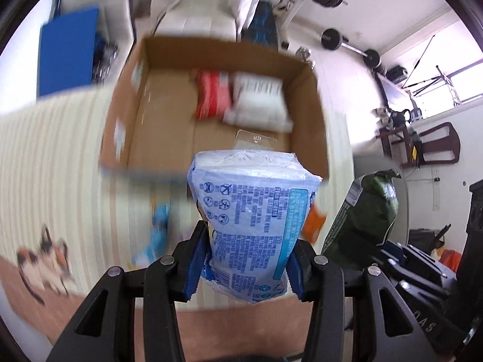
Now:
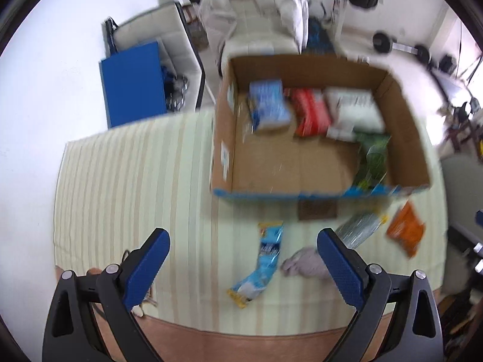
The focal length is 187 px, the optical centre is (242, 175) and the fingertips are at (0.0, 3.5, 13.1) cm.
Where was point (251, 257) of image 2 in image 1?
[145, 231]
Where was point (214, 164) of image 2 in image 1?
[104, 141]
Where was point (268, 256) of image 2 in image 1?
[159, 231]
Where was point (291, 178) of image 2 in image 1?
[181, 158]
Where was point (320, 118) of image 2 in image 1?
[220, 102]
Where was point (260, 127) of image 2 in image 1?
[161, 107]
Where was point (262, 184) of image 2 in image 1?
[153, 162]
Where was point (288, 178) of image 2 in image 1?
[178, 158]
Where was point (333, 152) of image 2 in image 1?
[229, 137]
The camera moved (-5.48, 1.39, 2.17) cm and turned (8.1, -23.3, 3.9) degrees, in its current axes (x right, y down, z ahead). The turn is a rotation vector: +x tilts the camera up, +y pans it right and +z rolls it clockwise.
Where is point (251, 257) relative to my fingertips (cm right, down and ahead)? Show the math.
Same point in image 1: (145, 231)
Lens distortion: too large to triangulate
Depth ≈ 29.1 cm
Right of the camera ≈ 1.6 cm
Down from the camera ≈ 13.7 cm
From the fingertips = (right, down, depth) − fingertips = (1.6, 13.7, 29.1) − (0.0, 3.5, 13.1) = (1.6, 10.2, 16.0) cm
Would closing now pinch that exact spot? no
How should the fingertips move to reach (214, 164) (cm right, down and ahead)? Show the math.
Same point in image 1: (104, 141)
Lens distortion: too large to triangulate
Depth ≈ 23.5 cm
Right of the camera = (x − centre x) × depth / focal length = (214 − 242) × 23.5 / 187 = -3.5 cm
Down from the camera = (y − centre y) × depth / focal length = (164 − 175) × 23.5 / 187 = -1.4 cm
From the fingertips = (right, down, depth) − fingertips = (-3.5, -1.4, 23.5) − (0.0, 3.5, 13.1) = (-3.5, -4.9, 10.4) cm
Would closing now pinch that exact spot? no
